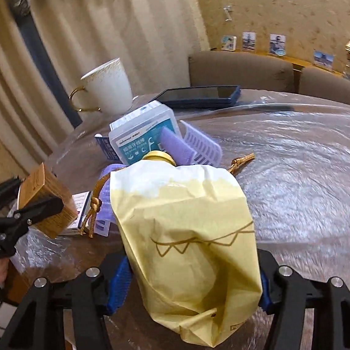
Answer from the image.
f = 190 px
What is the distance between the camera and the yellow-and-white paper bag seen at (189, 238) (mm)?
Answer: 69
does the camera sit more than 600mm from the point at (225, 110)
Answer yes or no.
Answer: no
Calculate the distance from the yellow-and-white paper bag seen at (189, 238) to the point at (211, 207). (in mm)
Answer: 15
